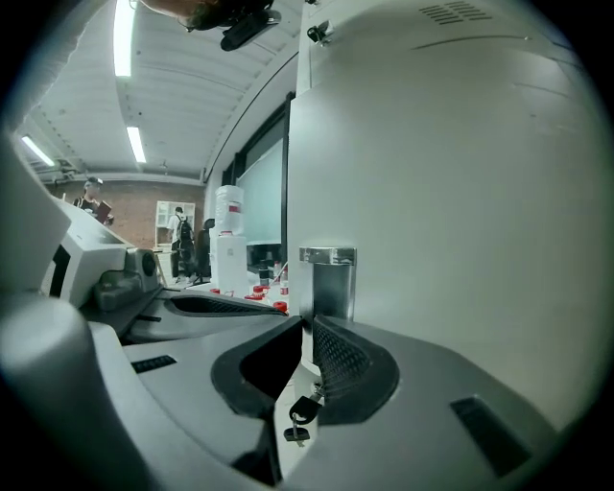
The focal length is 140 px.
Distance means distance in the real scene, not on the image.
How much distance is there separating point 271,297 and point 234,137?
2716mm

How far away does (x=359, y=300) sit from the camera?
0.100m

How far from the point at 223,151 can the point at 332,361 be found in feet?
11.377

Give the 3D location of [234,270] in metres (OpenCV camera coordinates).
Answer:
(-0.670, 0.242, 1.212)

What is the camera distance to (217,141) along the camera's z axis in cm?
228.7

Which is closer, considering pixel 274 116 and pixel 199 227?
pixel 274 116

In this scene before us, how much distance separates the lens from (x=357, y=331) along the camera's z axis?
3.09 inches

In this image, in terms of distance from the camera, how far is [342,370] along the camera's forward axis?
6.8cm

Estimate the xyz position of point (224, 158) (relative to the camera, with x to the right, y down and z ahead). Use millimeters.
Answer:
(-1844, -1869, 2612)

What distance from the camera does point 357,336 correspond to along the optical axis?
0.073 metres

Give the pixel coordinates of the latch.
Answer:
[327,279]

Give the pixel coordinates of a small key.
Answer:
[299, 413]

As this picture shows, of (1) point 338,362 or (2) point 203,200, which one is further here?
(2) point 203,200

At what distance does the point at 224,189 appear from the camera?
120.4cm

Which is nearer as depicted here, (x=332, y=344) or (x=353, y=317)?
(x=332, y=344)

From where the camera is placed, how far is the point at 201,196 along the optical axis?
3381 millimetres

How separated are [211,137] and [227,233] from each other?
2.529m

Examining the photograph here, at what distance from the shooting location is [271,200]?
5.440 feet

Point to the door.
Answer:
(450, 183)

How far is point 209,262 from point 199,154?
269.3 centimetres
